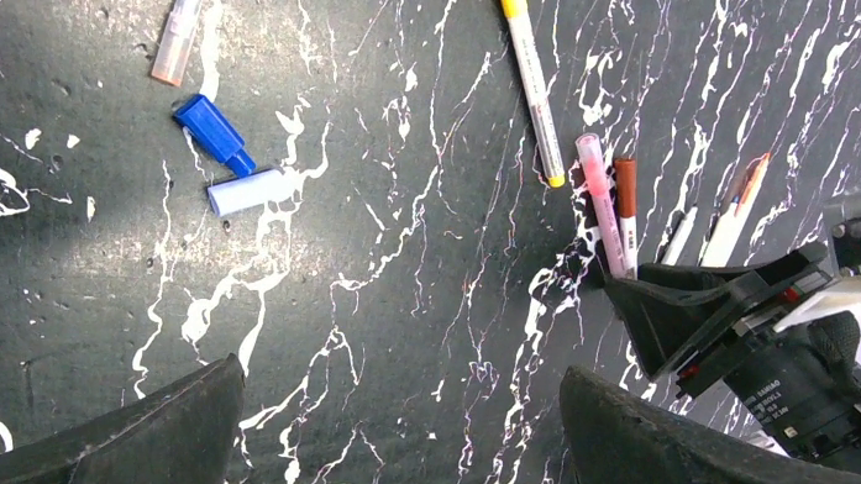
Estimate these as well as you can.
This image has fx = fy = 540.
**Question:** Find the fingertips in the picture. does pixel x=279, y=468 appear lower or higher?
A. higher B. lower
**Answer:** B

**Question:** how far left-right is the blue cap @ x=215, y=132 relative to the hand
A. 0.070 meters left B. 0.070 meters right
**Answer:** A

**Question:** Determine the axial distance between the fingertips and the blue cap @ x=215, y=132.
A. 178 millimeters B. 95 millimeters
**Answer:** B

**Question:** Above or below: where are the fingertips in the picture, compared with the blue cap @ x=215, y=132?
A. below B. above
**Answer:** A

